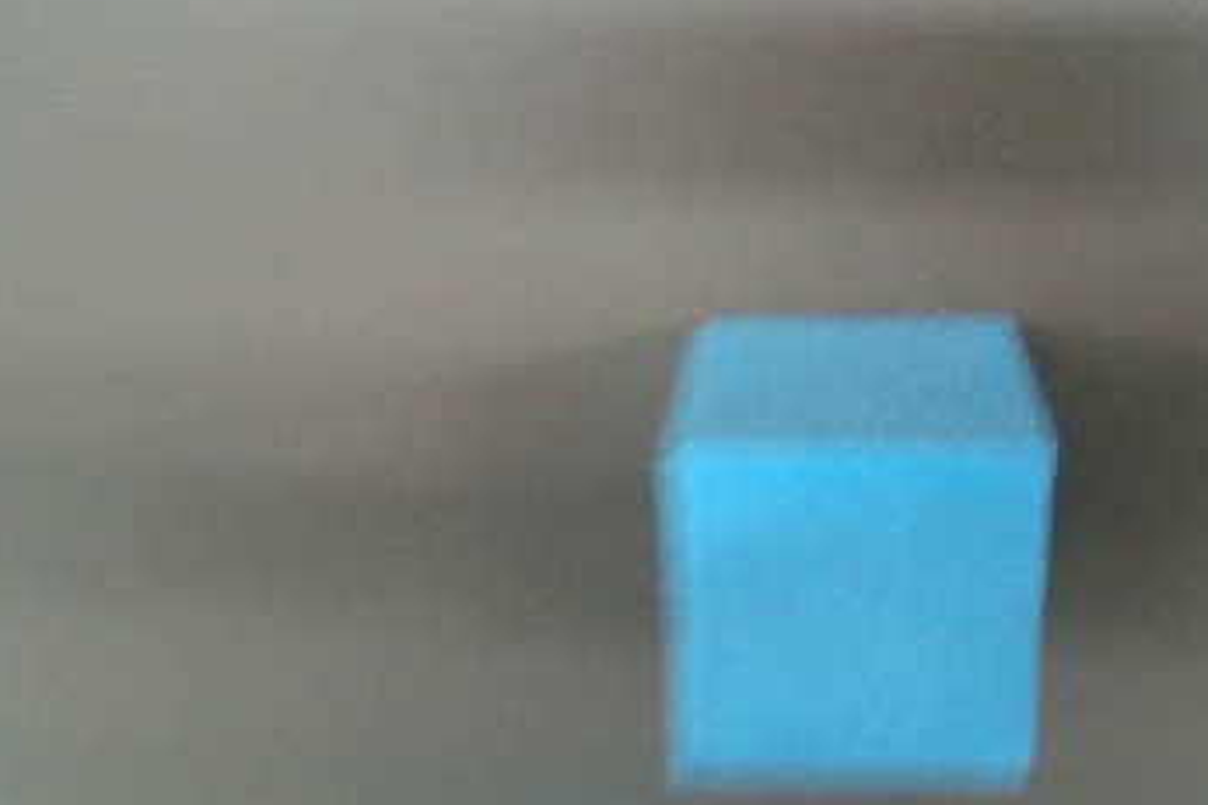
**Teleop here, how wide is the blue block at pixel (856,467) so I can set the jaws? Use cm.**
That'd be about 5.7 centimeters.

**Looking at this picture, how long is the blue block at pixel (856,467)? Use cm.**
Around 8.4 centimeters long.

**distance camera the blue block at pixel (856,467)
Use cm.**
Looks like 19.8 centimeters.

